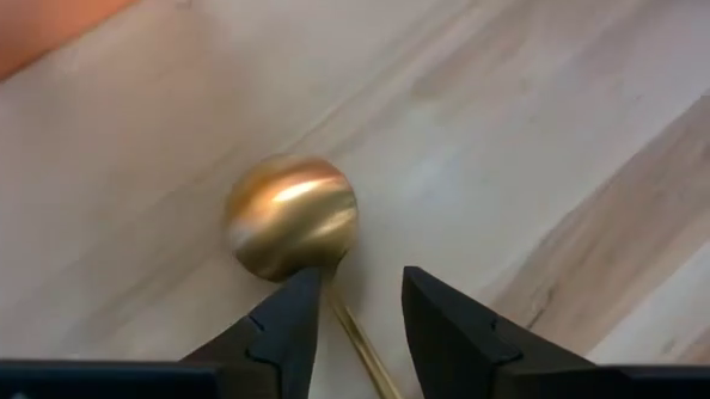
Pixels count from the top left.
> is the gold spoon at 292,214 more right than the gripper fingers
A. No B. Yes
A
